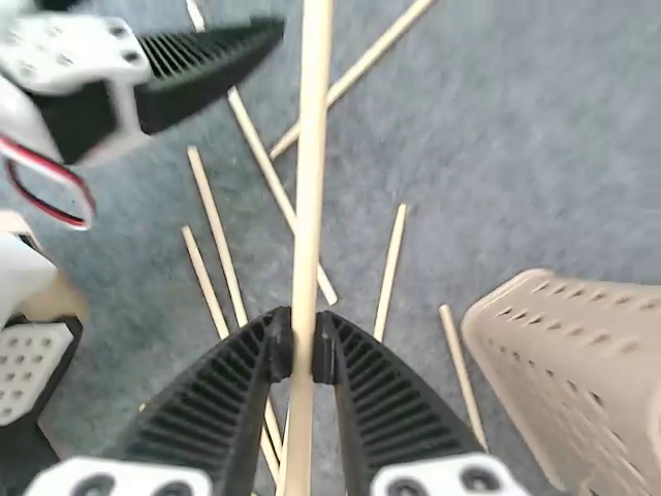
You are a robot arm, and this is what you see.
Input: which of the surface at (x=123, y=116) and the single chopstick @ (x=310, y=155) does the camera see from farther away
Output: surface at (x=123, y=116)
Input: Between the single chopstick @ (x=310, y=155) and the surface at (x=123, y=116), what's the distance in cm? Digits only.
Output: 6.8
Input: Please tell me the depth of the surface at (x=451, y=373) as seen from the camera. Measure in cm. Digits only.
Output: 30.1
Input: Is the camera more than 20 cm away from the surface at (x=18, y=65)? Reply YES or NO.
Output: NO
